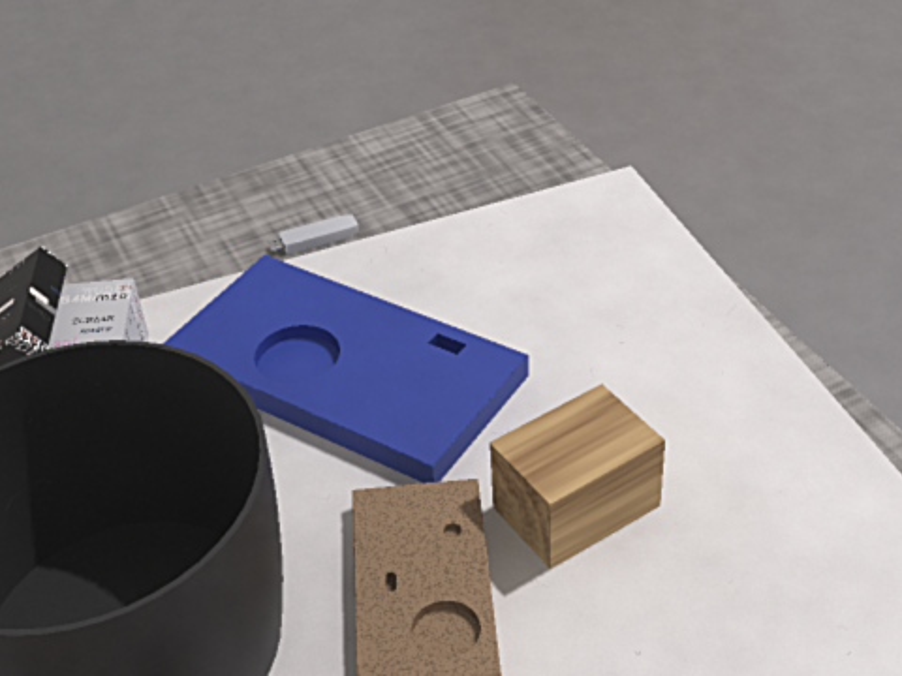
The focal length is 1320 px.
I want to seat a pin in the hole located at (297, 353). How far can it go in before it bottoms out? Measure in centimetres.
0.8 cm
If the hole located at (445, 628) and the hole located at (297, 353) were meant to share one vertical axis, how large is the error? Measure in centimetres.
17.2 cm
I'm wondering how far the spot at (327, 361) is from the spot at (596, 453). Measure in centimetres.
15.8 cm
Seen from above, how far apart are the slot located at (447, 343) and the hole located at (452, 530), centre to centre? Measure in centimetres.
11.1 cm
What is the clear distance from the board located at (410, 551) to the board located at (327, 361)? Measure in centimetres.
0.6 cm
